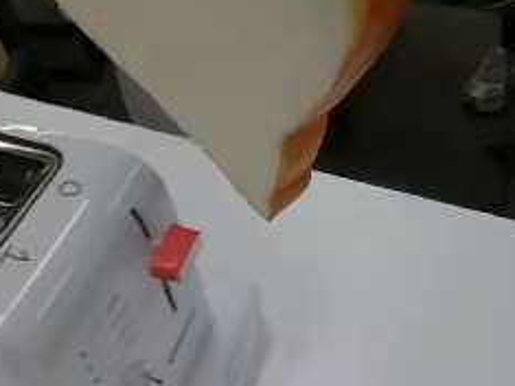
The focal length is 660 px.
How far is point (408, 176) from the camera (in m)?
1.781
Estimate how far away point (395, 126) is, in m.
1.920
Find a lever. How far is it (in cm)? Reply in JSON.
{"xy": [174, 253], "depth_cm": 38.5}
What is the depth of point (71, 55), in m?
2.186
